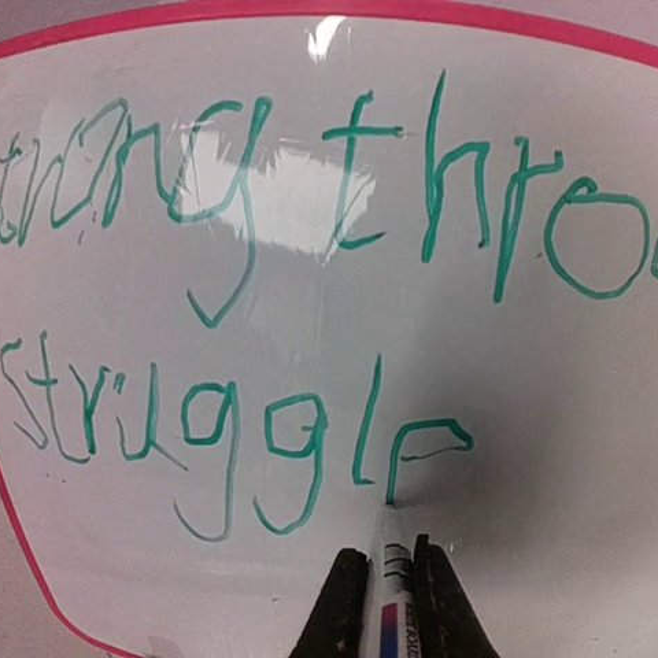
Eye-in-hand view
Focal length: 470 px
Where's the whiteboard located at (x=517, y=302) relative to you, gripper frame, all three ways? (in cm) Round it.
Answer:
right 3 centimeters, up 4 centimeters and forward 5 centimeters
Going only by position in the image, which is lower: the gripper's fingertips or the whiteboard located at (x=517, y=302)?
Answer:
the gripper's fingertips
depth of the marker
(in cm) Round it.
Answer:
6 centimeters
